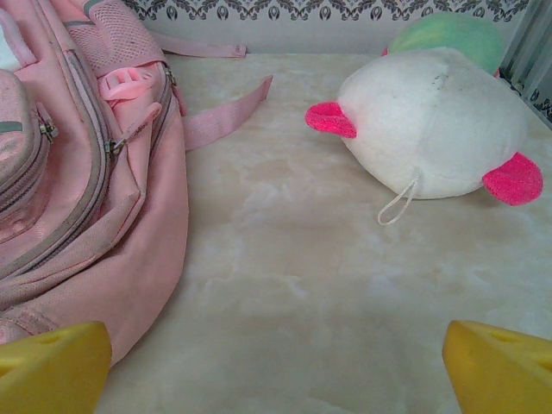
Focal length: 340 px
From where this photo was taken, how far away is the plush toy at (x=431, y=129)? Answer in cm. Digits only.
19.7
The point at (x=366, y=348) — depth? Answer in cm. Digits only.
17.2
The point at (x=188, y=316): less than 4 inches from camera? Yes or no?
No.
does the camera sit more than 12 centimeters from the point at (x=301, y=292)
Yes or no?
Yes.
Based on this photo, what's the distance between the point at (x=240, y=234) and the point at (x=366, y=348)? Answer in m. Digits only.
0.102
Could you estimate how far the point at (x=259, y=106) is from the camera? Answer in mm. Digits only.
330
